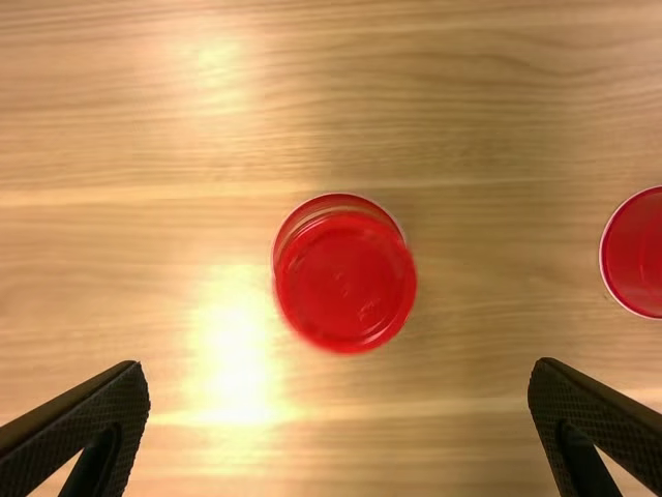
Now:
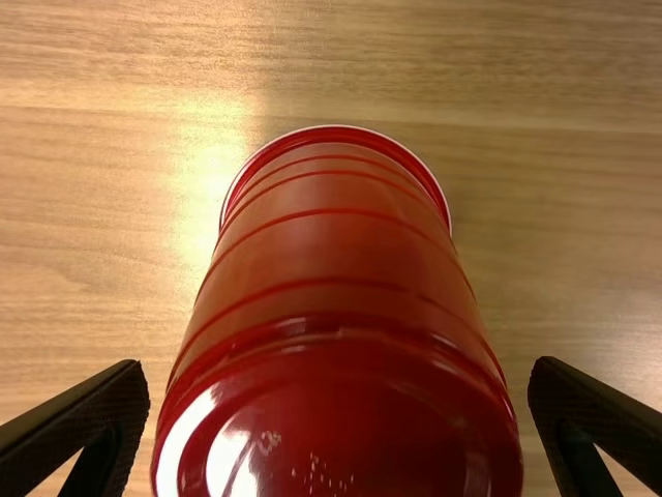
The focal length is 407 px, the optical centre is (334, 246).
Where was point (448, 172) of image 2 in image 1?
[399, 213]
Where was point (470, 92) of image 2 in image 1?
[403, 170]
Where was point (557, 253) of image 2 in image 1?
[474, 256]
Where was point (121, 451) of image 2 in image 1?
on the gripper
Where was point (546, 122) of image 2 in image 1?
[447, 181]
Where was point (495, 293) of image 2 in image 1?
[443, 286]
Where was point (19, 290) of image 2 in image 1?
[147, 310]
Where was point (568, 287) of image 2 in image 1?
[487, 277]
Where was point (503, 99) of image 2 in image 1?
[421, 172]
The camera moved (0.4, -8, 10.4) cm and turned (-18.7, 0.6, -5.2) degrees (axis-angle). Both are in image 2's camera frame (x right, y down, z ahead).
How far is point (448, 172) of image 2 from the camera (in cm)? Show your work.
In image 1: (399, 213)
Lens distortion: small
With the camera's turn undone = (399, 213) rotated by (18.7, -0.6, 5.2) degrees = (409, 77)
Shift in y = 77 - 172 = -95 px
Pixels from centre = 77 - 246 = -169 px
Depth = (focal length * move down - pixels from centre * move ahead) / shift = (407 * (-8) - (-169) * 10.4) / (-95) = (-3256 - (-1757.6)) / (-95) = -1498.4 / (-95) = 15.8 cm
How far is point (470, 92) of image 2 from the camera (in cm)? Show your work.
In image 1: (403, 170)
Lens distortion: small
With the camera's turn undone = (403, 170) rotated by (18.7, -0.6, 5.2) degrees = (421, 26)
Shift in y = 26 - 92 = -66 px
Pixels from centre = 26 - 246 = -220 px
Depth = (focal length * move down - pixels from centre * move ahead) / shift = (407 * (-8) - (-220) * 10.4) / (-66) = (-3256 - (-2288)) / (-66) = -968 / (-66) = 14.7 cm
